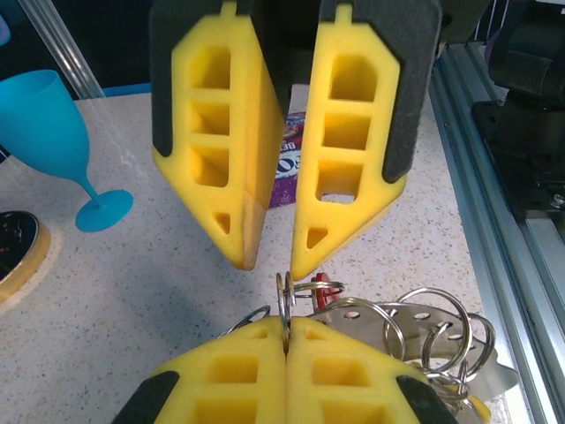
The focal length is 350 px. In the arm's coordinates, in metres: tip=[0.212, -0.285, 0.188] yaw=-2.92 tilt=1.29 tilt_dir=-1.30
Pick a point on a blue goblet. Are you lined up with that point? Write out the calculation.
Blue goblet: at (44, 132)
Spot straight below the gripper: below the picture
Offset right in the picture ≈ -0.241 m
Offset up in the picture ≈ 0.239 m
Picture right, in the arm's axes = (cos(yaw), sin(yaw)) = (cos(-2.92), sin(-2.92)) = (-0.976, -0.220)
Picture up, in the arm's axes = (-sin(yaw), cos(yaw)) = (0.220, -0.976)
Move = offset right × picture right + offset up × picture up = -0.241 × (-0.976, -0.220) + 0.239 × (0.220, -0.976) = (0.288, -0.180) m
Goal = tip + move = (0.212, -0.285) + (0.288, -0.180) = (0.500, -0.465) m
Distance to move = √(0.288² + (-0.180)²) = 0.340 m
Lined up (within 0.02 m)? 0.340 ≥ 0.02, so no
